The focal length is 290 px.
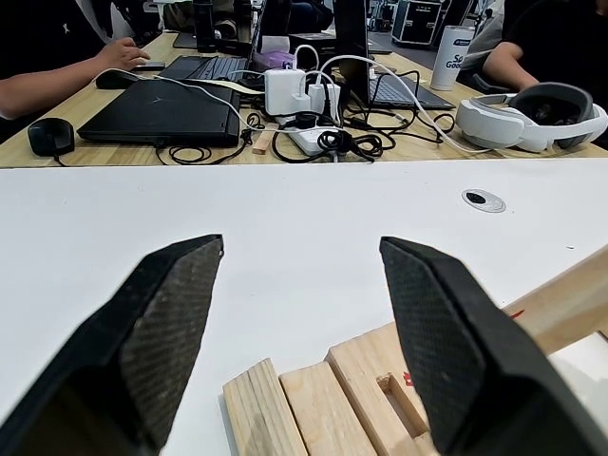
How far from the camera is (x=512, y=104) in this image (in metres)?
0.663

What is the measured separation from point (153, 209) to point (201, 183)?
0.081 metres

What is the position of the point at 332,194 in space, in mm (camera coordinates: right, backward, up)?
(45, -417, 60)

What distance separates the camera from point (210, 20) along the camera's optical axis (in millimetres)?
1044

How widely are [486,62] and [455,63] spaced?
13.9 cm

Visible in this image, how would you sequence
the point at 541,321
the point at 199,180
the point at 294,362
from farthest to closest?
the point at 199,180 → the point at 294,362 → the point at 541,321

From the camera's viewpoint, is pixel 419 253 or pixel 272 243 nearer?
pixel 419 253

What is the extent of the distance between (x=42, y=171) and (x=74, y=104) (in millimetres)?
332

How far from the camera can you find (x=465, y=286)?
6.3cm

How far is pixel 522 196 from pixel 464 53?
2.147 ft

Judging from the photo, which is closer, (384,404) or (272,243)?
(384,404)

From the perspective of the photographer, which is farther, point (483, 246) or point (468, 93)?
point (468, 93)

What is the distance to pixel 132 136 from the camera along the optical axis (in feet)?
1.644

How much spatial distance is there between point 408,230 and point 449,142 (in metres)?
0.346

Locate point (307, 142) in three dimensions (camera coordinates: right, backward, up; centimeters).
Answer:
(1.0, -50.2, 16.3)

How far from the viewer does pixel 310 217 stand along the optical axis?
0.375 meters

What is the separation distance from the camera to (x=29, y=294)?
265 mm

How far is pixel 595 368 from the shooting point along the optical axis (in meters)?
0.237

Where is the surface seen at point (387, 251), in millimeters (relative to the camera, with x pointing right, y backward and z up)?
(28, -95, -5)

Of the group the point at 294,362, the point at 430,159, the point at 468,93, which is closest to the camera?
the point at 294,362

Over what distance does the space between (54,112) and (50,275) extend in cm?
52.2

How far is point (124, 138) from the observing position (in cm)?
50.1

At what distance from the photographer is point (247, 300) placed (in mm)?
272
